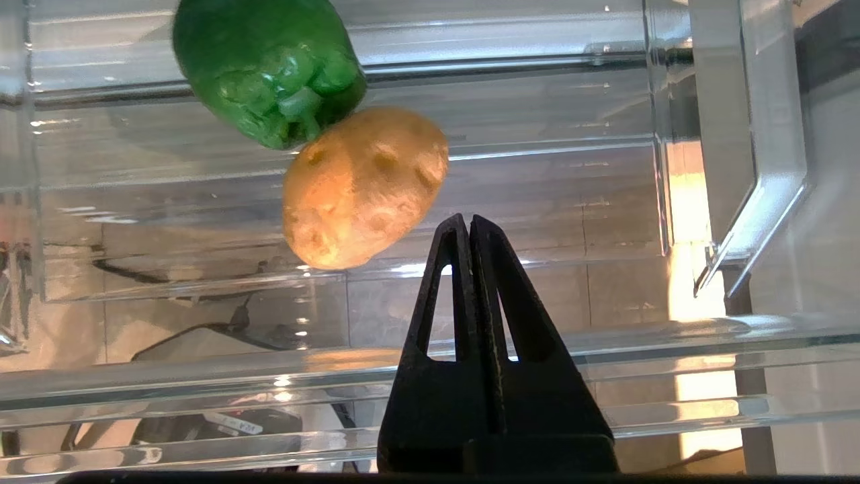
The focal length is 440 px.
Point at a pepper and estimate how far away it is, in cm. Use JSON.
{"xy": [264, 52], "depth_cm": 18.0}
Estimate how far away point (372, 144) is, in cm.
18.9
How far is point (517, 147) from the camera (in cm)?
30.7
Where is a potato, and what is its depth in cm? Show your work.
Position in the image: (365, 175)
Edges: (325, 132), (400, 237)
Size in the image = √((400 − 325)² + (237 − 132)²) = 129 px
Actual size ≈ 5.8 cm
Depth = focal length × actual size / size in the image = 440 × 5.8 / 129 = 19.8 cm
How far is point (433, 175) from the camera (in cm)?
19.8
